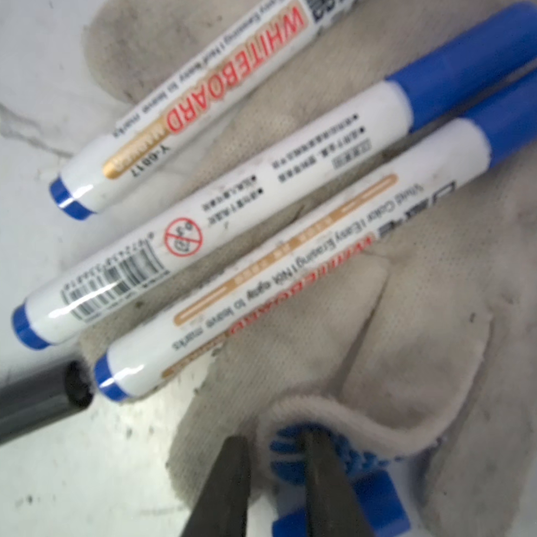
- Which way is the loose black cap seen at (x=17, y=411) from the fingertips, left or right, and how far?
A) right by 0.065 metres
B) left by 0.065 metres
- B
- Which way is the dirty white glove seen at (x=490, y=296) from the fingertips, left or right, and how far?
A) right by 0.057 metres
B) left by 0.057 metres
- A
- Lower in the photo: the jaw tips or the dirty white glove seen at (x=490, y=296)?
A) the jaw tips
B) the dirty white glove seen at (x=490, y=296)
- A
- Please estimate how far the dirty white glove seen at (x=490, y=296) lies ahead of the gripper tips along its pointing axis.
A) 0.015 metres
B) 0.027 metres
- A
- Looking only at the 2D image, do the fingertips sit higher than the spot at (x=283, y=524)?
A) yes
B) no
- A
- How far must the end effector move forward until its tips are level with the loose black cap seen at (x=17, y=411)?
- 0.006 metres
